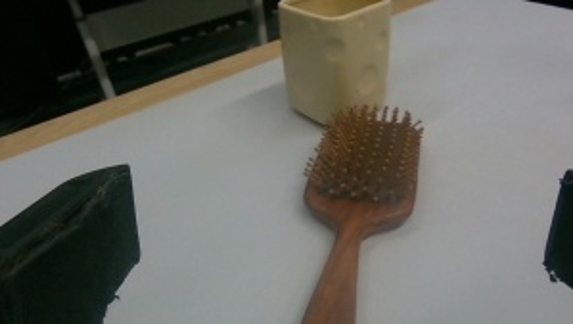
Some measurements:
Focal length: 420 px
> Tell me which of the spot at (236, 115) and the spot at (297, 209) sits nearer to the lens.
the spot at (297, 209)
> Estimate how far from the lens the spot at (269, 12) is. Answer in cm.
about 219.7 centimeters
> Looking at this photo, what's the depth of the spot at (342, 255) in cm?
about 26.2 centimeters
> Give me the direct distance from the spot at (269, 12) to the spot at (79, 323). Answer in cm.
about 227.6 centimeters
